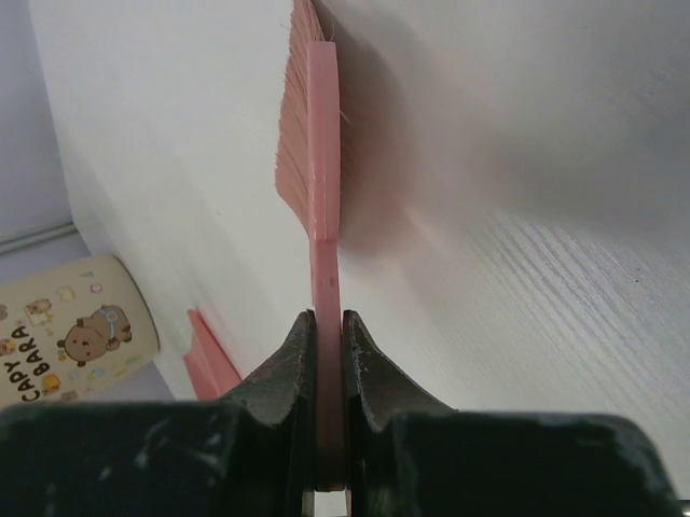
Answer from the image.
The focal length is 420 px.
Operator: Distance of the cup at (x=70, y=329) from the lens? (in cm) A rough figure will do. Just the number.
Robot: 60
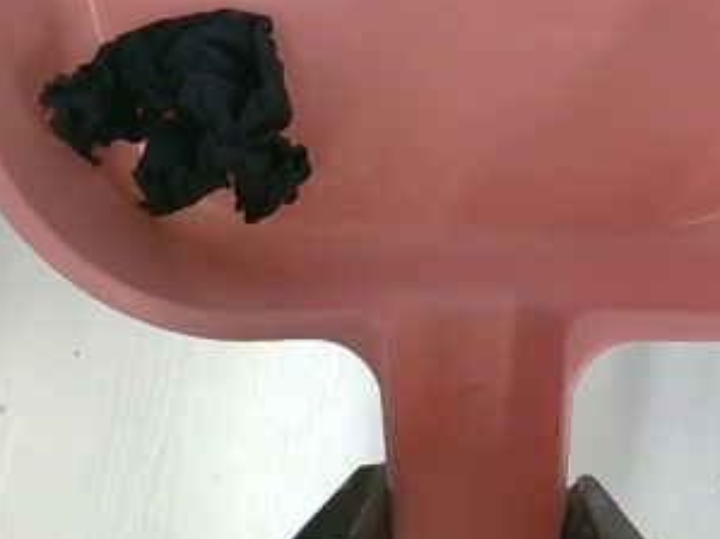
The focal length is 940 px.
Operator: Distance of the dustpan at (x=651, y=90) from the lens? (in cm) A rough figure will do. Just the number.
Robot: 14
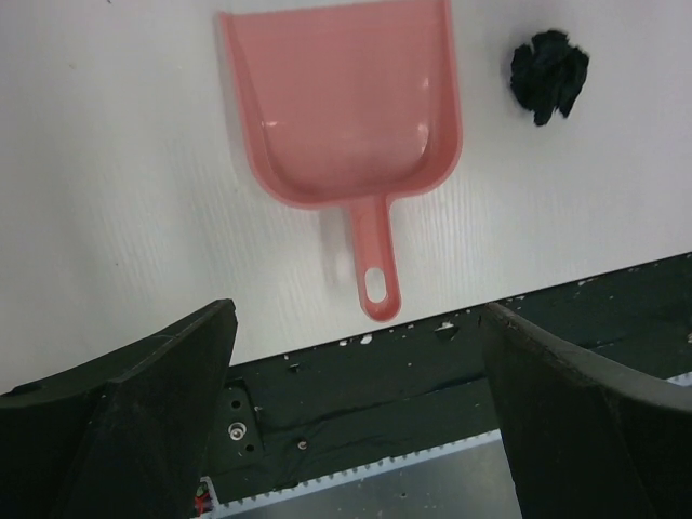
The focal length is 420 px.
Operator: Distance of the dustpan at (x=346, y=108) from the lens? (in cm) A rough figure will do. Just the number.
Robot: 28
